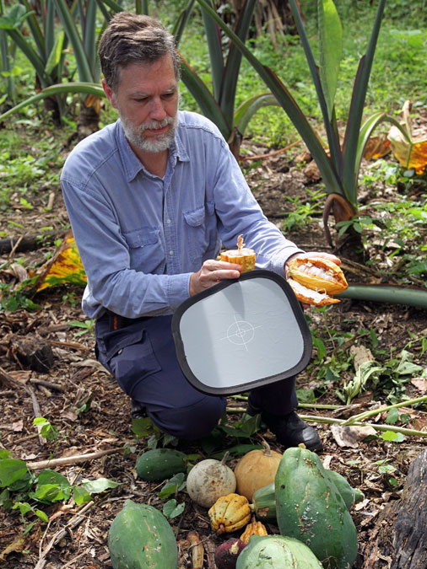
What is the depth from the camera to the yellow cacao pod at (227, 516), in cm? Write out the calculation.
Opposite edges: (208, 513), (251, 513)
True span across the view ~ 12.3 cm
Apparent span = 251 - 208 = 43 px
Focal length ~ 630 px
Distance from the camera = focal length * true span / apparent span = 630 * 12.3 / 43 = 180.2 cm
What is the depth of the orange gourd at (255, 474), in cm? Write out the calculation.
Opposite edges: (236, 490), (281, 455)
True span across the view ~ 17.1 cm
Apparent span = sqrt((281 - 236)**2 + (490 - 455)**2) = 57 px
Distance from the camera = focal length * true span / apparent span = 630 * 17.1 / 57 = 189.0 cm
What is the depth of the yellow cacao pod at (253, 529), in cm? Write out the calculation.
Opposite edges: (262, 523), (245, 544)
True span across the view ~ 7.5 cm
Apparent span = sqrt((262 - 245)**2 + (544 - 523)**2) = 27 px
Distance from the camera = focal length * true span / apparent span = 630 * 7.5 / 27 = 175.0 cm
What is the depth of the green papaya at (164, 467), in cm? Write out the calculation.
Opposite edges: (135, 465), (186, 465)
True span across the view ~ 16.4 cm
Apparent span = 186 - 135 = 51 px
Distance from the camera = focal length * true span / apparent span = 630 * 16.4 / 51 = 202.6 cm
